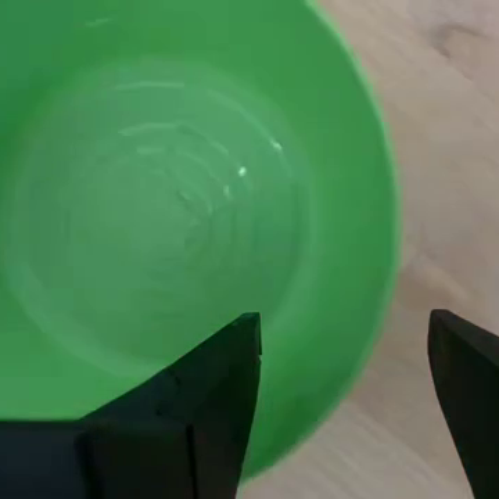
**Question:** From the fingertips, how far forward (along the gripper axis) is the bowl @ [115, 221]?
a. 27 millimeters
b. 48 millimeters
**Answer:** a. 27 millimeters

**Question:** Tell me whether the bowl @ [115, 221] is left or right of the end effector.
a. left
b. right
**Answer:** a. left

